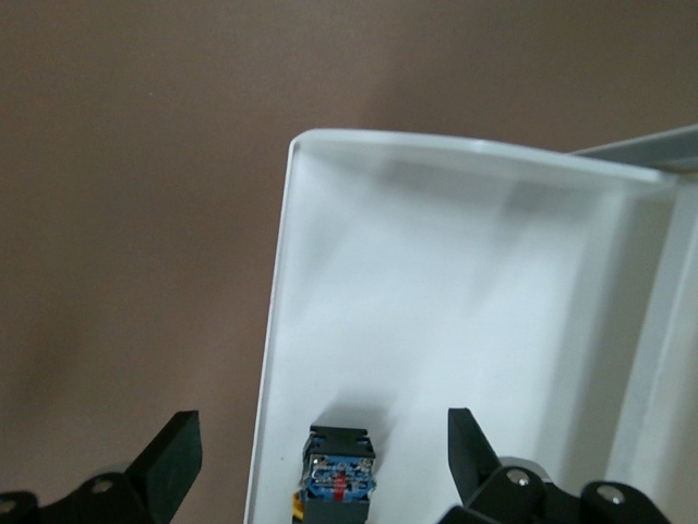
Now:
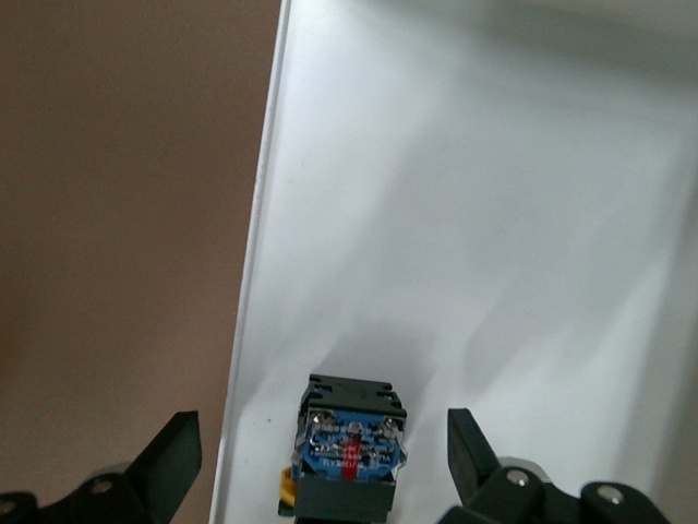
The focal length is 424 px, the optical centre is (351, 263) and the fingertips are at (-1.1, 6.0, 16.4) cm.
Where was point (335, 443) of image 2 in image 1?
[329, 477]
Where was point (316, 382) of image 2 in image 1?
[315, 432]
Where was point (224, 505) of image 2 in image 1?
[252, 520]
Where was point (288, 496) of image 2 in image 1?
[298, 512]
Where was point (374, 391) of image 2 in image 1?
[355, 438]
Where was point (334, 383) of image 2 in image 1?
[327, 433]
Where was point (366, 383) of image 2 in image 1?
[349, 431]
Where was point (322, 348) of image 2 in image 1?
[318, 408]
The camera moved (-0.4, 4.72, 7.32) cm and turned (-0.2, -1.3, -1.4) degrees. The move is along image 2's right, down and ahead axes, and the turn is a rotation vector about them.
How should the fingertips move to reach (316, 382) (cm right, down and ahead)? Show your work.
Match in image 1: (315, 432)
Lens distortion: small
With the camera's turn undone = (315, 432) rotated by (0.2, 1.3, 1.4) degrees = (321, 429)
Shift in y = 429 - 382 = 47 px
Pixels from centre = 429 - 263 = 166 px
Depth = (focal length * move down - pixels from centre * move ahead) / shift = (424 * 4.72 - 166 * 7.32) / 47 = (2001.28 - 1215.12) / 47 = 786.16 / 47 = 16.7 cm
Right of the camera = (x - centre x) * depth / focal length = (316 - 351) * 16.7 / 424 = -1.4 cm
Down from the camera = (y - centre y) * depth / focal length = (382 - 263) * 16.7 / 424 = 4.7 cm
Offset = (right, down, depth) - fingertips = (-1.4, 4.7, 16.7) - (-1.1, 6.0, 16.4) = (-0.3, -1.3, 0.3) cm
Would the fingertips close on that exact spot? maybe
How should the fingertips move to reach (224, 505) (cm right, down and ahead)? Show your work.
Match in image 1: (252, 520)
Lens distortion: small
With the camera's turn undone = (252, 520) rotated by (0.2, 1.3, 1.4) degrees = (256, 514)
Shift in x = 256 - 224 = 32 px
Pixels from centre = 256 - 351 = -95 px
Depth = (focal length * move right - pixels from centre * move ahead) / shift = (424 * (-0.4) - (-95) * 7.32) / 32 = (-169.6 - (-695.4)) / 32 = 525.8 / 32 = 16.4 cm
Right of the camera ~ -5.0 cm
Down from the camera ~ 9.5 cm
Offset = (right, down, depth) - fingertips = (-5.0, 9.5, 16.4) - (-1.1, 6.0, 16.4) = (-3.9, 3.5, 0.0) cm
Would the fingertips close on that exact spot? no
